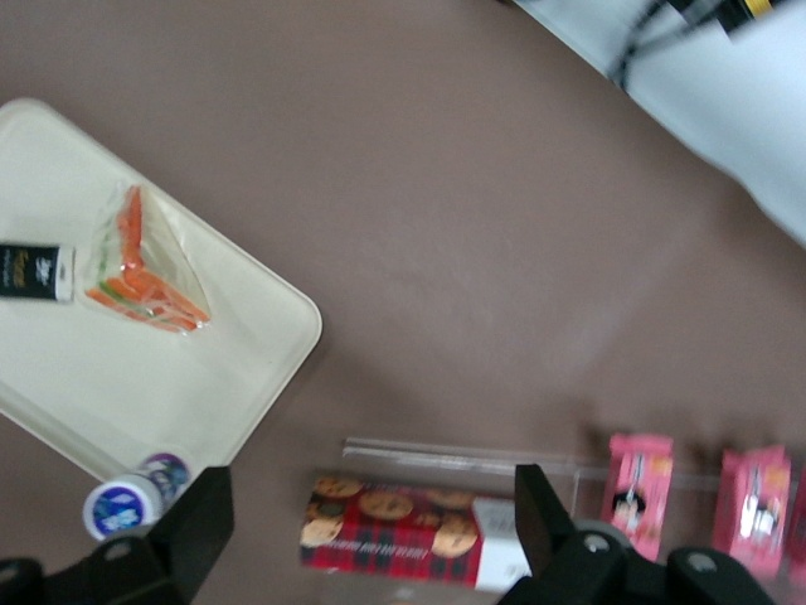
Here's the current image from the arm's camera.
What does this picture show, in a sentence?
It shows packaged snacks and a small bottle on and around a cream tray and a clear holder, seen from above with black gripper fingers in view.
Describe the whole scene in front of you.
I'm looking down at a brownish surface with a cream tray on the left, holding a wrapped triangular sandwich and a black packet with a white end. A small white bottle with a purple and blue label is by the tray's lower edge, and a red plaid box with cookies pictured on it is near the bottom, with pink packets in a clear holder to the right. My black gripper fingers show along the bottom edge, and a pale surface with dark cables is in the top right corner.
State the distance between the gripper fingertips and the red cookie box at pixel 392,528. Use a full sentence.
Measured from the fingertips, the red cookie box at pixel 392,528 is 265 mm away.
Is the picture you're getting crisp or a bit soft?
It's a bit soft, with slightly blurred edges and small print that is hard to read.
